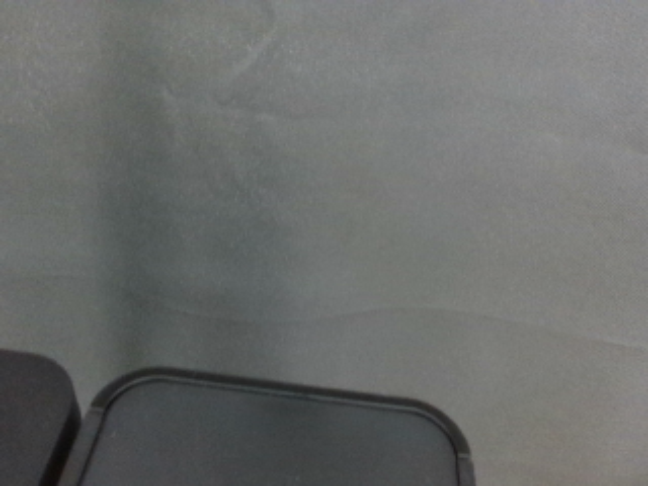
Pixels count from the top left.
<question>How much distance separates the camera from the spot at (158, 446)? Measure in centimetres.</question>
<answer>18.3</answer>
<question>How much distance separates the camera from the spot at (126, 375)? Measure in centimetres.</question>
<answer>20.0</answer>
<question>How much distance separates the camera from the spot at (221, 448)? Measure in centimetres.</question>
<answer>18.6</answer>
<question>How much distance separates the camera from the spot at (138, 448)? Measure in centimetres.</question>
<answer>18.2</answer>
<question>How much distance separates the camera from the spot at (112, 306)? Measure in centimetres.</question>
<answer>37.3</answer>
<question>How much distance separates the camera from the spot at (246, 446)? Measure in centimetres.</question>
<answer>18.7</answer>
